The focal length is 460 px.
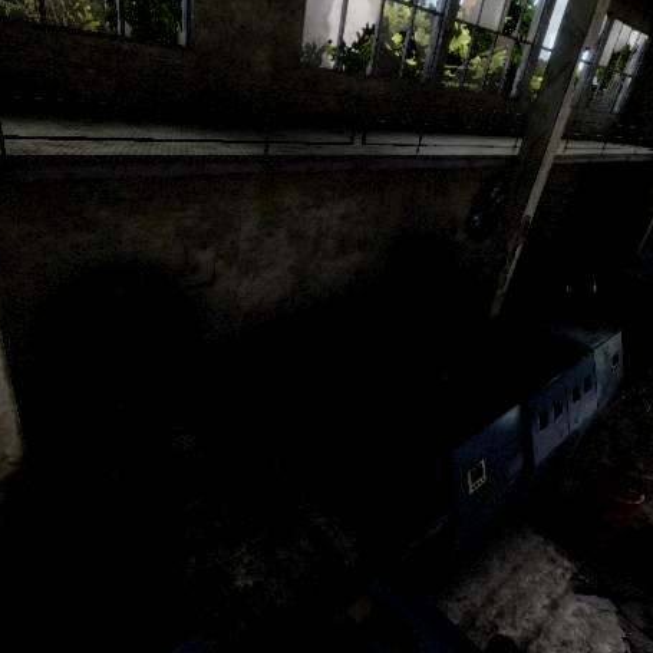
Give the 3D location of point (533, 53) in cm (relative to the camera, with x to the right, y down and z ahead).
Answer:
(532, -712, 1219)

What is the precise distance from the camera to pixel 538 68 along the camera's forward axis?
3368 centimetres

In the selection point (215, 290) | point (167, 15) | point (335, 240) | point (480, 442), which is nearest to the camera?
point (480, 442)

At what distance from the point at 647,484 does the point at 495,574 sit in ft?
11.5

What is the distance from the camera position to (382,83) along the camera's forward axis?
29.5ft

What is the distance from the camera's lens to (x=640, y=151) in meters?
15.0

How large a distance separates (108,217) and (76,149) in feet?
9.22

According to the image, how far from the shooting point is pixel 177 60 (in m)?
6.18

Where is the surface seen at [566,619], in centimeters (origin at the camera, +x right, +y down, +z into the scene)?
(259, 318, 523)

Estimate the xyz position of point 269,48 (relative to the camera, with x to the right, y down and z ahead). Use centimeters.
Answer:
(-92, -436, 704)

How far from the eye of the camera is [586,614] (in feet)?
17.5

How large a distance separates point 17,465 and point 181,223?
14.7 ft

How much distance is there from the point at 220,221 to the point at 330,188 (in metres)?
2.61

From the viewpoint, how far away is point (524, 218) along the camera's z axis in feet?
30.0

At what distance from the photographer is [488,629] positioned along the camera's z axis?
16.3ft

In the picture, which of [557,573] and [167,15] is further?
[167,15]

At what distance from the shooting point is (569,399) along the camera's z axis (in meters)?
6.38

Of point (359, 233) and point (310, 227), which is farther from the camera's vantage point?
point (359, 233)

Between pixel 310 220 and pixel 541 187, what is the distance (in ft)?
14.5

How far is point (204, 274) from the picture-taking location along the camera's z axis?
8040mm

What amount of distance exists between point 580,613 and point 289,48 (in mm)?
8599

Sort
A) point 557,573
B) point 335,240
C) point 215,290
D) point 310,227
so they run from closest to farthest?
point 557,573 → point 215,290 → point 310,227 → point 335,240

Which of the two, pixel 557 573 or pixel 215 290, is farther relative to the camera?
pixel 215 290
